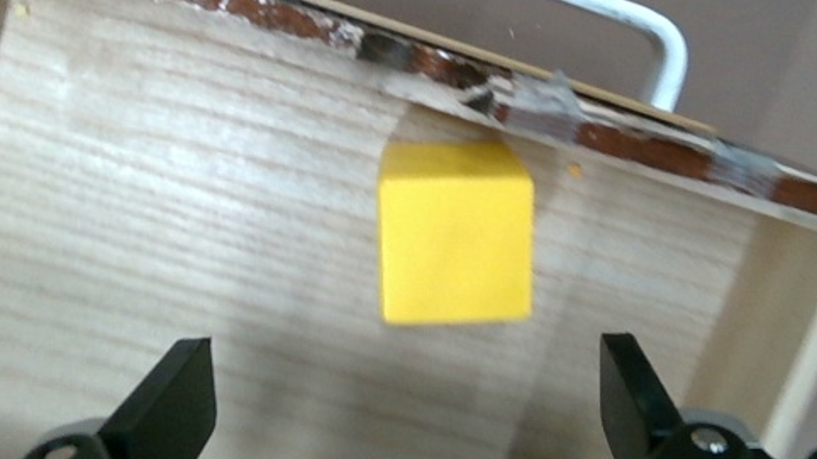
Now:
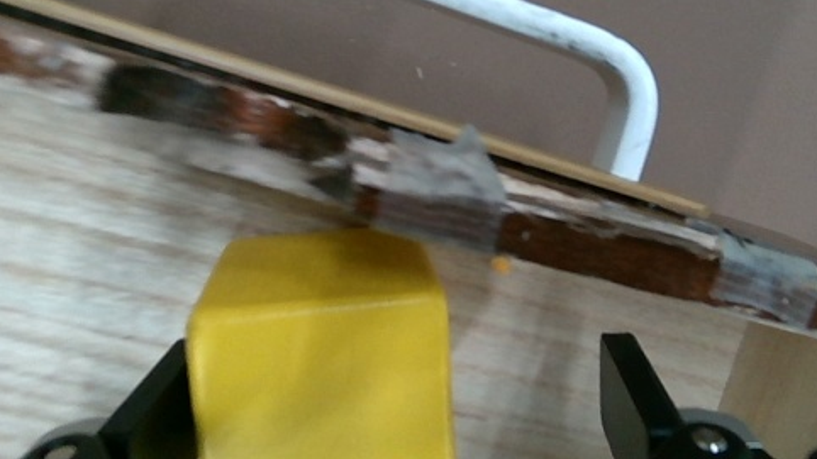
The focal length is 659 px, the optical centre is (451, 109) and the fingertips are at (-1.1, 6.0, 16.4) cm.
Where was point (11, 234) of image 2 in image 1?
[255, 138]
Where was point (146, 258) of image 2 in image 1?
[337, 157]
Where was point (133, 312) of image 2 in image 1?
[328, 192]
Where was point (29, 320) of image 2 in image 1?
[265, 195]
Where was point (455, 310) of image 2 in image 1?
[537, 196]
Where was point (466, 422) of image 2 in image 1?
[545, 280]
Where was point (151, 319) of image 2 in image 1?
[340, 197]
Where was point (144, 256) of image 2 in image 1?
[336, 156]
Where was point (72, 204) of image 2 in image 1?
[292, 119]
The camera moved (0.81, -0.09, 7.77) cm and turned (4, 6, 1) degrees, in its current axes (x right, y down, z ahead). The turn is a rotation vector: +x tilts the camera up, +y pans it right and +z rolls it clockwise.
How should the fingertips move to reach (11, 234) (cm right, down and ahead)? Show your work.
Match in image 1: (255, 138)
Lens distortion: small
Corrected for the turn = (255, 138) rotated by (-4, -6, -1) degrees = (177, 191)
Parallax in x = 177 - 11 = 166 px
Pixels from centre = 177 - 451 = -274 px
Depth = (focal length * move right - pixels from centre * move ahead) / parallax = (659 * 0.81 - (-274) * 7.77) / 166 = (533.79 - (-2128.98)) / 166 = 2662.77 / 166 = 16.0 cm
Right of the camera: about -10.9 cm
Down from the camera: about 3.1 cm
Offset = (right, down, depth) - fingertips = (-10.9, 3.1, 16.0) - (-1.1, 6.0, 16.4) = (-9.8, -2.9, -0.4) cm
Would closing now pinch that exact spot? no
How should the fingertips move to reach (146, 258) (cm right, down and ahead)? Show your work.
Match in image 1: (337, 157)
Lens distortion: small
Corrected for the turn = (337, 157) rotated by (-4, -6, -1) degrees = (264, 208)
Parallax in x = 264 - 146 = 118 px
Pixels from centre = 264 - 451 = -187 px
Depth = (focal length * move right - pixels from centre * move ahead) / parallax = (659 * 0.81 - (-187) * 7.77) / 118 = (533.79 - (-1452.99)) / 118 = 1986.78 / 118 = 16.8 cm
Right of the camera = (x - centre x) * depth / focal length = (146 - 451) * 16.8 / 659 = -7.8 cm
Down from the camera = (y - centre y) * depth / focal length = (258 - 109) * 16.8 / 659 = 3.8 cm
Offset = (right, down, depth) - fingertips = (-7.8, 3.8, 16.8) - (-1.1, 6.0, 16.4) = (-6.7, -2.2, 0.4) cm
Would closing now pinch that exact spot? no
